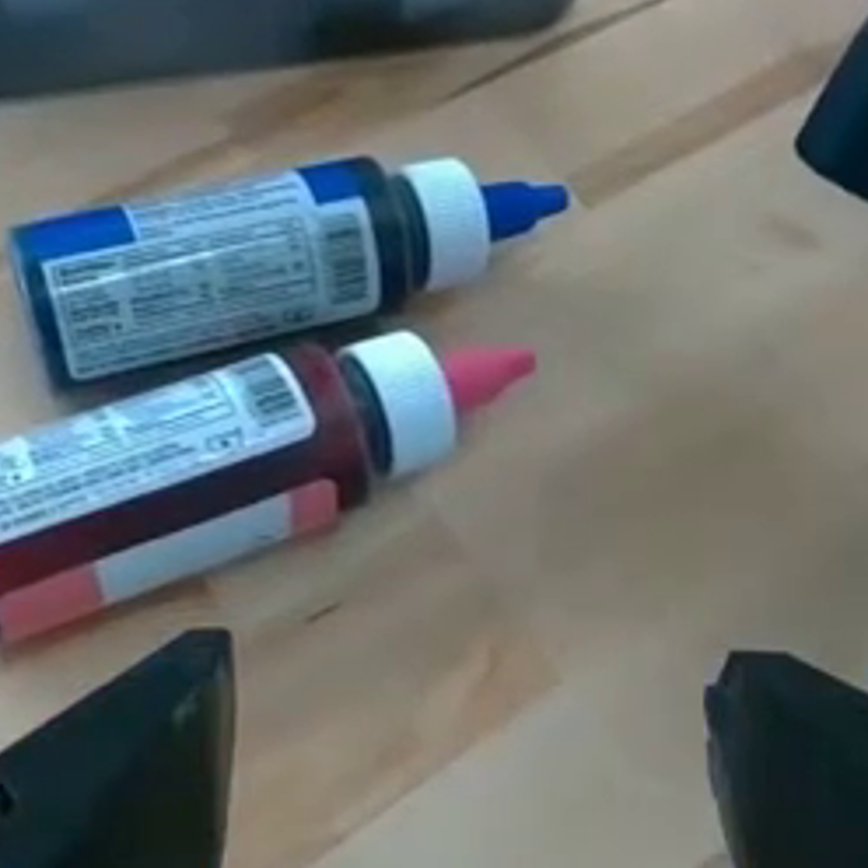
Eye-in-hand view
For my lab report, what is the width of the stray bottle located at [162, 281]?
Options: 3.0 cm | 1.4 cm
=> 3.0 cm
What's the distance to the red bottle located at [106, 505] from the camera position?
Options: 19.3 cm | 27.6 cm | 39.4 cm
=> 19.3 cm
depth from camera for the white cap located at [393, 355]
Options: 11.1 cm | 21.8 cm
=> 21.8 cm
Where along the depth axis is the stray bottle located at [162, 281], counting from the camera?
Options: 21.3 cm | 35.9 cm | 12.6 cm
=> 21.3 cm
